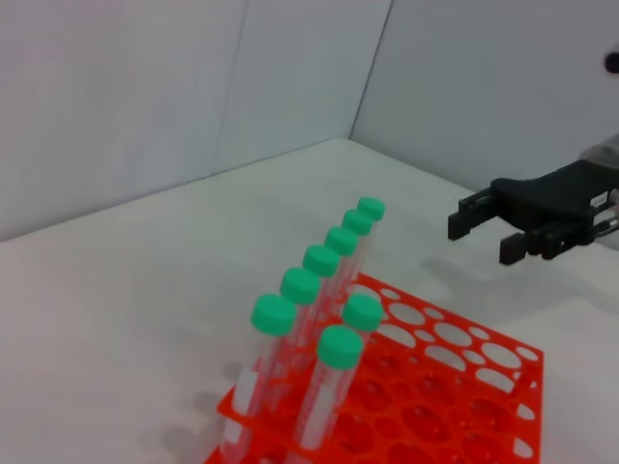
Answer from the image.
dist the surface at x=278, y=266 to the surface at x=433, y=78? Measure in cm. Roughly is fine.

51 cm.

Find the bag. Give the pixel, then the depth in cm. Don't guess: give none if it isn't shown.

none

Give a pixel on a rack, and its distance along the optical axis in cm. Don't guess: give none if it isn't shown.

x=464, y=388, 40 cm

